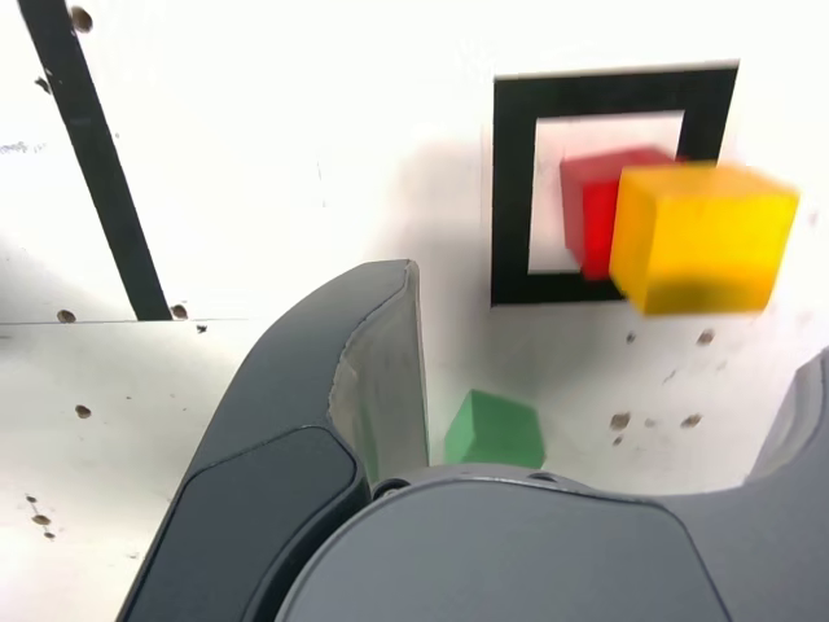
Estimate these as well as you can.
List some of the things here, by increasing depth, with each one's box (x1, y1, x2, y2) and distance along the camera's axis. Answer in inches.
- yellow cube: [610, 163, 798, 315]; 6.1 in
- red cube: [560, 148, 674, 280]; 7.4 in

